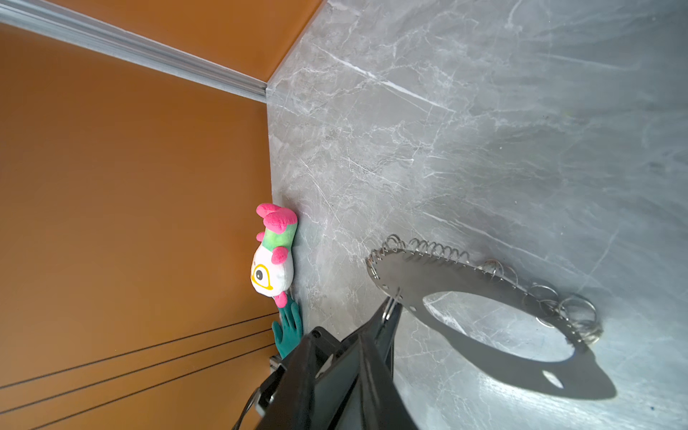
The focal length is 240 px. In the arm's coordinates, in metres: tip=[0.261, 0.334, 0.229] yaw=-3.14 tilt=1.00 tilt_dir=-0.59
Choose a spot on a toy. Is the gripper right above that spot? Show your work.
Toy: pixel (273, 262)
Where the gripper would land: (518, 273)
Gap right in the image ~ -0.389 m
Gap up in the image ~ -0.036 m (measured parallel to the ground, though from here the point appears above the landing spot)
Image right, in the arm's axes = (cos(yaw), sin(yaw)) = (cos(-3.14), sin(-3.14)) = (-1.000, -0.002)
Image up, in the arm's axes = (-sin(yaw), cos(yaw)) = (0.002, -1.000)
Move = gap right * image right + gap up * image up = -0.389 * (-1.000, -0.002) + (-0.036) * (0.002, -1.000) = (0.389, 0.037) m
New position = tip + move = (0.261, 0.334) + (0.389, 0.037) = (0.650, 0.371) m
Length of the move = sqrt(0.389**2 + 0.037**2) = 0.391 m
Lined up (within 0.02 m)? 0.391 >= 0.02, so no
